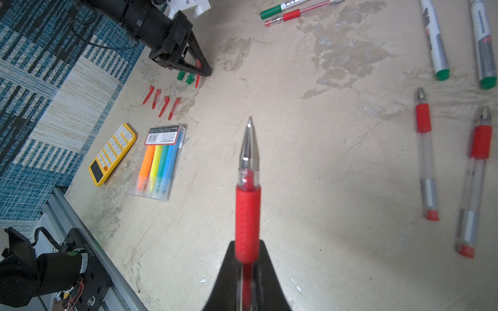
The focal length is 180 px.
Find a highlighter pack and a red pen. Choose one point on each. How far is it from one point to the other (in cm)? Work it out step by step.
Highlighter pack: pixel (154, 173), depth ≈ 33.2 cm
Red pen: pixel (177, 101), depth ≈ 39.2 cm
Offset across the image ≈ 14.4 cm
Depth offset = 39.2 − 33.2 = 6.0 cm
Total distance = √(offset across the image² + depth offset²) = √(14.4² + 6.0²) = 15.6 cm
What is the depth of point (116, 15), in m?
0.25
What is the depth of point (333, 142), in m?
0.23
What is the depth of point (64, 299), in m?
0.33
